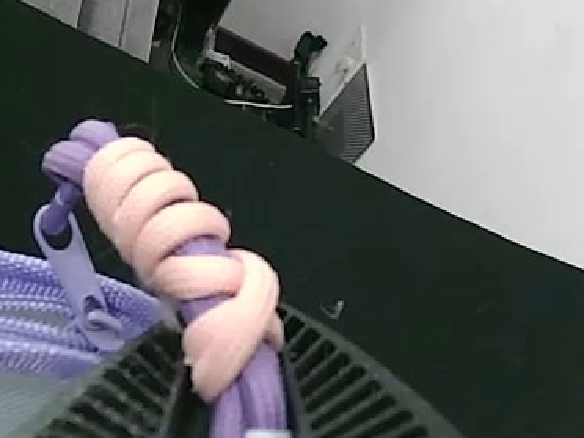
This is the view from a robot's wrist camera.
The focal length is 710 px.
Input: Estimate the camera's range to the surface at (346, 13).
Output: 184.6 centimetres
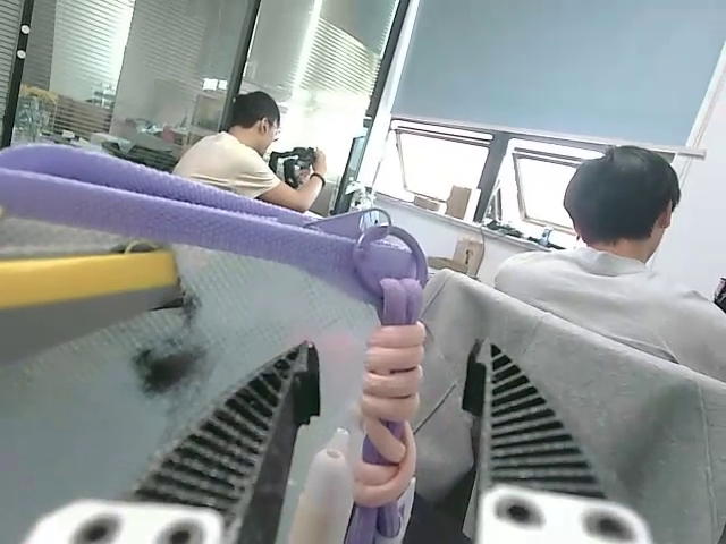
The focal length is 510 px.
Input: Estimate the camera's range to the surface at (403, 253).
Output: 16.3 centimetres
